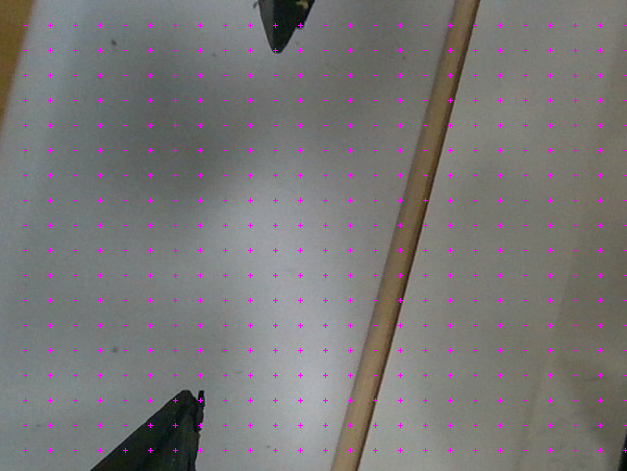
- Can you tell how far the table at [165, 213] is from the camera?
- It's about 20 cm away.
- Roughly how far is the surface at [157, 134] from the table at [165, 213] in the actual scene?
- My estimate is 3 cm.
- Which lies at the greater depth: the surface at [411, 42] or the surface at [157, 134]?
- It would be the surface at [411, 42].
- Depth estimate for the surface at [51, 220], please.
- I'd say 18 cm.
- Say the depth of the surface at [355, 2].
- 24 cm or so.
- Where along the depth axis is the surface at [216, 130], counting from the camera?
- I'd estimate 21 cm.
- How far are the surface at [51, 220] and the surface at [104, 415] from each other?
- I'd say 7 cm.
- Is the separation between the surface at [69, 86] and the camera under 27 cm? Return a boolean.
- true
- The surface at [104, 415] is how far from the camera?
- Close to 19 cm.
